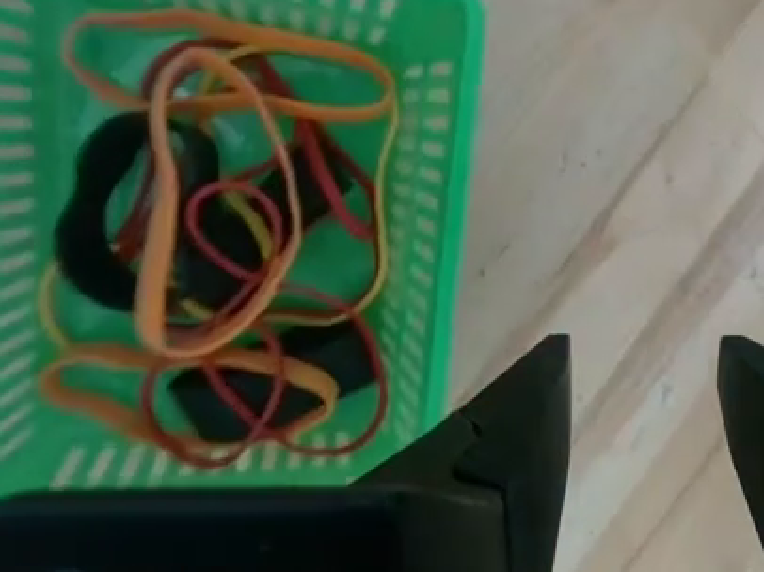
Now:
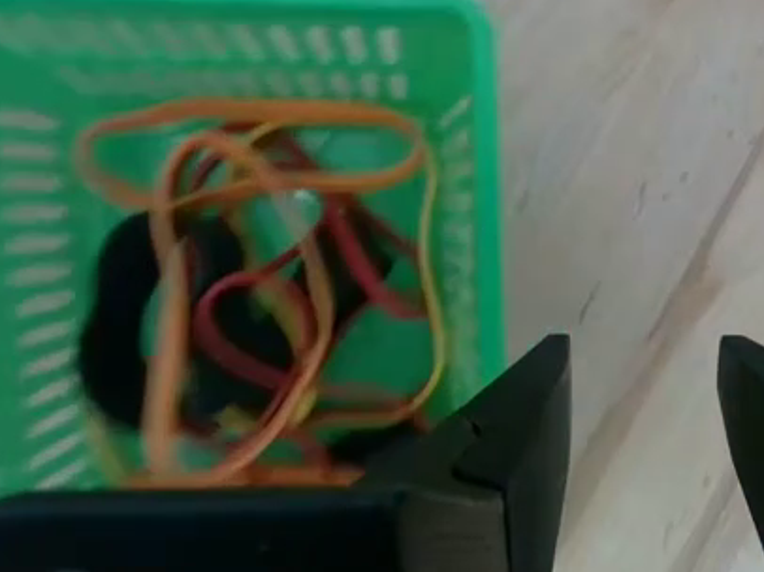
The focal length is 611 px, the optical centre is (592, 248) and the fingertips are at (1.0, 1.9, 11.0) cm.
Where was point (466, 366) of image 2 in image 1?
[410, 283]
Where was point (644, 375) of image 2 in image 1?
[546, 306]
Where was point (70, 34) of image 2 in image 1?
out of view
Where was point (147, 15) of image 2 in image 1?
out of view
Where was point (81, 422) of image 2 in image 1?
[39, 293]
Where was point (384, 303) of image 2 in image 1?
[343, 221]
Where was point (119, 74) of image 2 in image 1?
out of view
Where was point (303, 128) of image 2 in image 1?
[279, 55]
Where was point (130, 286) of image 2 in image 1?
[105, 174]
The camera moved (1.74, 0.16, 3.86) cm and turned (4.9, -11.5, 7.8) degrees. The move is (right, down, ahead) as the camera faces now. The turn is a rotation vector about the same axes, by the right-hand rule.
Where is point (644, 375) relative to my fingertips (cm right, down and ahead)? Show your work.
Same point in image 1: (546, 306)
Lens distortion: small
Corrected for the turn = (546, 306) rotated by (-4.9, 11.5, -7.8) degrees = (681, 357)
Shift in x = 681 - 644 = 37 px
Pixels from centre = 681 - 592 = 89 px
Depth = (focal length × move right - pixels from centre × move ahead) / shift = (611 × 1.74 - 89 × 3.86) / 37 = (1063.14 - 343.54) / 37 = 719.6 / 37 = 19.4 cm
Right of the camera = (x - centre x) × depth / focal length = (644 - 592) × 19.4 / 611 = 1.7 cm
Down from the camera = (y - centre y) × depth / focal length = (375 - 248) × 19.4 / 611 = 4.0 cm
From the fingertips = (right, down, depth) - fingertips = (1.7, 4.0, 19.4) - (1.0, 1.9, 11.0) = (0.7, 2.1, 8.4) cm
Between the fingers? no
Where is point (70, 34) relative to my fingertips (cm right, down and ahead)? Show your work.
Same point in image 1: out of view, so can't triangulate
Estimated depth ≈ 11.9 cm
Right of the camera = (x - centre x) × depth / focal length = (70 - 592) × 11.9 / 611 = -10.2 cm
Down from the camera = (y - centre y) × depth / focal length = (34 - 248) × 11.9 / 611 = -4.2 cm
From the fingertips = (right, down, depth) - fingertips = (-10.2, -4.2, 11.9) - (1.0, 1.9, 11.0) = (-11.2, -6.1, 0.9) cm
Between the fingers? no
